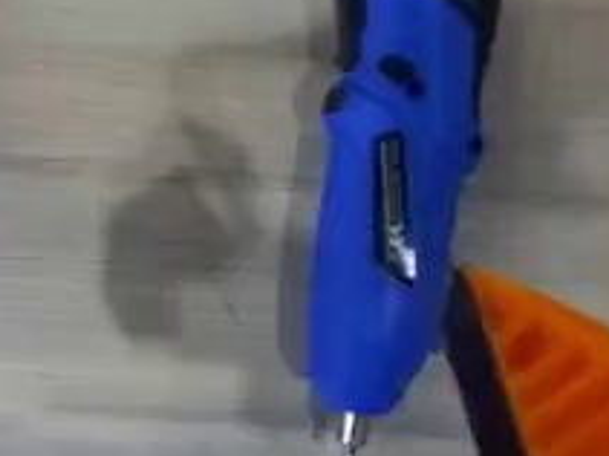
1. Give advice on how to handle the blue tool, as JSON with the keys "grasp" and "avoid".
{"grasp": "hold it firmly around the blue body", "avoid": "gripping the metal tip or pressing any buttons"}
2. Camera distance of the screwdriver at pixel (405, 128)? A rough figure will do.
about 34 centimetres
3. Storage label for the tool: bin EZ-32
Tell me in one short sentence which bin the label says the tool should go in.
The tool should go in bin EZ-32.
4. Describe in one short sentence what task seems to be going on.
The robot seems to be picking up or positioning a blue handheld power tool.
5. Is the gap between the camera and the spot at pixel (243, 440) smaller than 20 centimetres? (yes/no)
no
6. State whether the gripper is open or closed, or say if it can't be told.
It can't be told for sure, because only one side of the gripper is clearly in view.
7. Where along the depth axis is the spot at pixel (578, 261), counting from the camera? A rough figure will do.
about 39 centimetres
